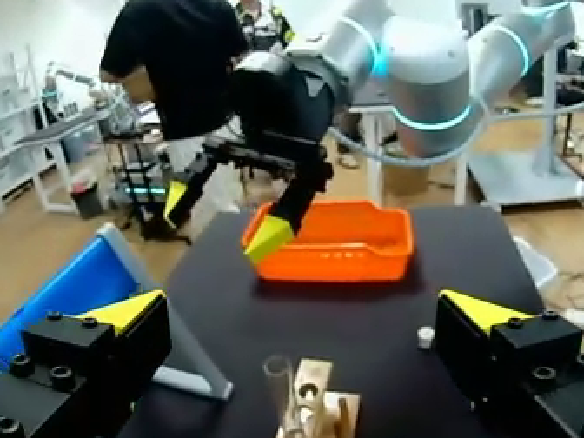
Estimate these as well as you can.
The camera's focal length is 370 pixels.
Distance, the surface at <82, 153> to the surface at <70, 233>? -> 2.21 m
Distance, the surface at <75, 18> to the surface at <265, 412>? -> 6.06 m
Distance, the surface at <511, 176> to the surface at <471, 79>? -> 2.17 m
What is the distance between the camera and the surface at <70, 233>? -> 2.58 m
